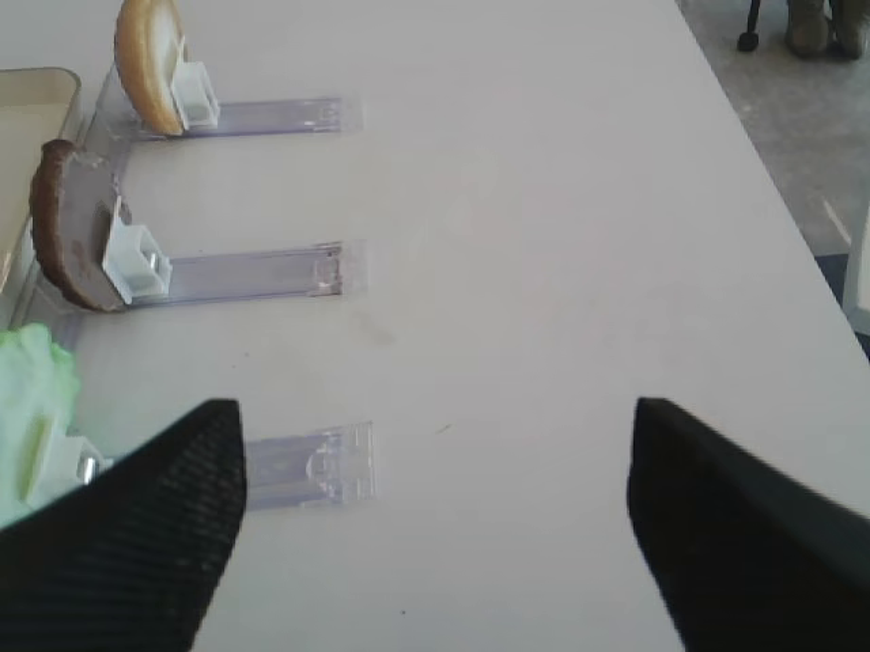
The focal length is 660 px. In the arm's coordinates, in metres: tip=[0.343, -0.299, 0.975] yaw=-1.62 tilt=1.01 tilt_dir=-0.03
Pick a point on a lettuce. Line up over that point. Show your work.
Lettuce: at (30, 400)
Where the gripper would land: (443, 640)
Offset right in the image ~ -0.174 m
Offset up in the image ~ 0.082 m
Image right, in the arm's axes = (cos(yaw), sin(yaw)) = (cos(-1.62), sin(-1.62)) = (-0.049, -0.999)
Image up, in the arm's axes = (-sin(yaw), cos(yaw)) = (0.999, -0.049)
Move = offset right * image right + offset up * image up = -0.174 * (-0.049, -0.999) + 0.082 * (0.999, -0.049) = (0.090, 0.170) m
Target = tip + move = (0.343, -0.299) + (0.090, 0.170) = (0.433, -0.129) m
Length of the move = sqrt(0.090**2 + 0.170**2) = 0.192 m
Lined up already (within 0.02 m)? 0.192 >= 0.02, so no
